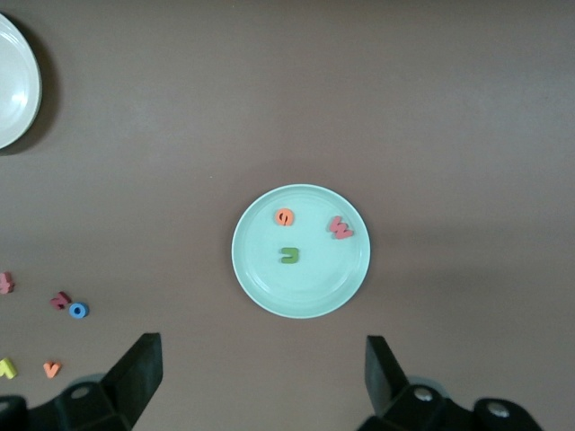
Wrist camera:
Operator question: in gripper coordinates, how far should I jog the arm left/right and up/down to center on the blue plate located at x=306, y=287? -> 4.0 centimetres to the right / 9.0 centimetres down
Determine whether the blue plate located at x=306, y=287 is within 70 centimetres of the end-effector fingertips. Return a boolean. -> True
